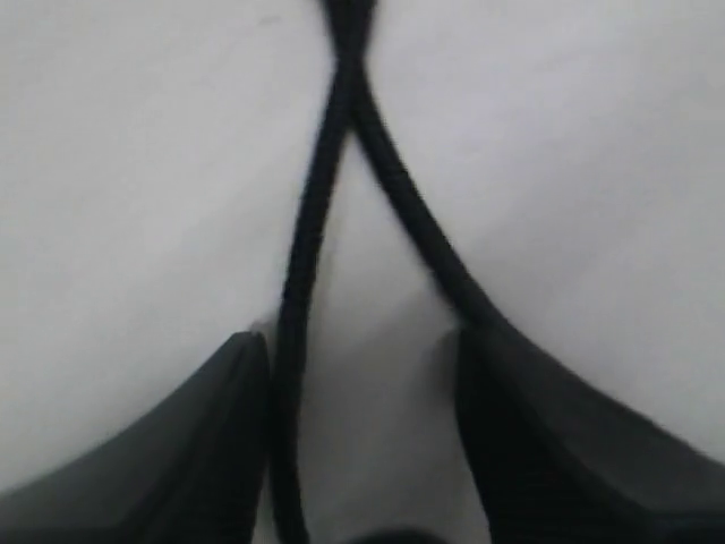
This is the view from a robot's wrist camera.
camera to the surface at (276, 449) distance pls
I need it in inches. Depth: 4.5 in.
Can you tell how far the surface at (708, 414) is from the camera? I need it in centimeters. Approximately 11.1 cm.
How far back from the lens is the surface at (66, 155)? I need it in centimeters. Depth: 12.0 cm.
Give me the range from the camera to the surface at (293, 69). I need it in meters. The surface at (293, 69) sits about 0.117 m away.
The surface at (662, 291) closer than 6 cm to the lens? Nope
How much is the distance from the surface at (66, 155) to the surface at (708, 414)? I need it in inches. 5.6 in or so.
